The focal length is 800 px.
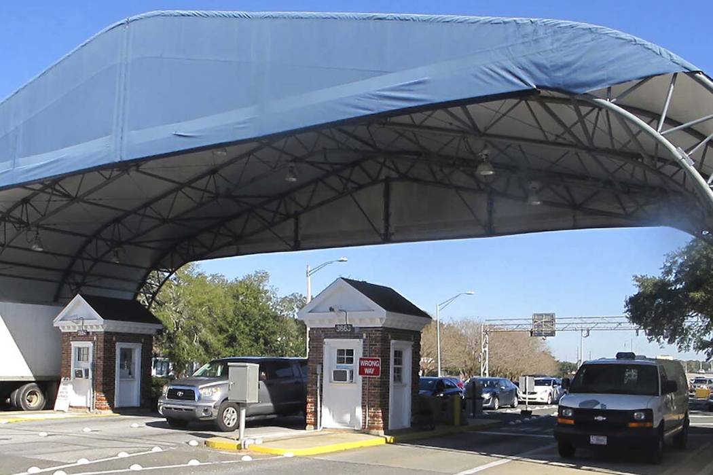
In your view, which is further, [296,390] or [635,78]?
[296,390]

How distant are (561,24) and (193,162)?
13299 mm

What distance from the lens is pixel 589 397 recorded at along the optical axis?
50.4 ft

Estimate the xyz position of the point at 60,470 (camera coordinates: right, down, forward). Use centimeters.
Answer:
(-483, 379, 1296)

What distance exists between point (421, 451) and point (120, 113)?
10106 mm

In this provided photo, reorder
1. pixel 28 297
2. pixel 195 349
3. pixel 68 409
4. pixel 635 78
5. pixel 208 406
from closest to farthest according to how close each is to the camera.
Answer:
1. pixel 635 78
2. pixel 208 406
3. pixel 68 409
4. pixel 28 297
5. pixel 195 349

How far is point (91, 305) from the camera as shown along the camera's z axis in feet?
87.5

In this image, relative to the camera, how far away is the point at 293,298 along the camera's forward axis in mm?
66812

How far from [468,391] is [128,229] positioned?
1419 cm

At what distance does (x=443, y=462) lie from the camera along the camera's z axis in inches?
588

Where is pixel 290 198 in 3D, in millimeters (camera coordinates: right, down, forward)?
(-2439, -1451, 29328)

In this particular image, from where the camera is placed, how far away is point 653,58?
485 inches

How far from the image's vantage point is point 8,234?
28.7 meters

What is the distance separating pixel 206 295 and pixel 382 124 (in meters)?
35.7

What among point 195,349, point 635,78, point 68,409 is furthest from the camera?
point 195,349

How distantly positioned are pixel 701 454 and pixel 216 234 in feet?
68.0

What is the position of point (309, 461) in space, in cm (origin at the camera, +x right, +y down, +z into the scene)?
(-86, 412, 1465)

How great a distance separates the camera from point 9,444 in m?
16.8

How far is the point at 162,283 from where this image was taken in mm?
35000

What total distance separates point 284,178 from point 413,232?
16.0ft

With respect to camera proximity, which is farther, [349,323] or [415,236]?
[415,236]

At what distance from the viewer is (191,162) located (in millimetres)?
23375

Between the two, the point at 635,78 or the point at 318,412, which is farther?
the point at 318,412
